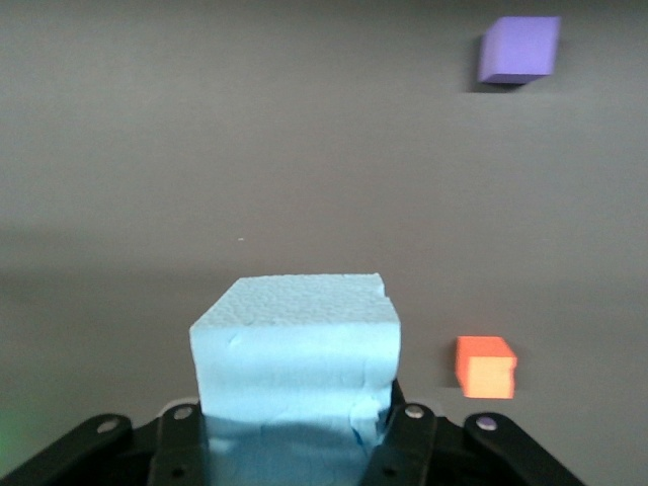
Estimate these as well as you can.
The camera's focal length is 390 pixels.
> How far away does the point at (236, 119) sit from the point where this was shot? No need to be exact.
around 54 cm
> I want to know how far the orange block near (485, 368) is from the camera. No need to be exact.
around 53 cm
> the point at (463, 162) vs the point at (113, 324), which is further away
the point at (113, 324)
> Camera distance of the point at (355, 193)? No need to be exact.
around 55 cm
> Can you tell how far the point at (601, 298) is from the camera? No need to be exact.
around 55 cm
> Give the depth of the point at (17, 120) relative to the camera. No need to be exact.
around 57 cm
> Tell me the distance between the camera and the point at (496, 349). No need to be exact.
around 54 cm
